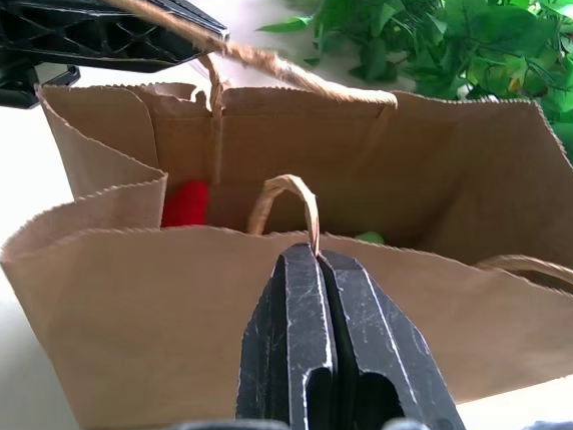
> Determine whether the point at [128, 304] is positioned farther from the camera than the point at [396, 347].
Yep
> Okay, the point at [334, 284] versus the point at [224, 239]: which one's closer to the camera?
point at [334, 284]
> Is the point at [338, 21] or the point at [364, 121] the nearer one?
point at [364, 121]
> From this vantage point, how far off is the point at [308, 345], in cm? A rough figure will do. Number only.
6
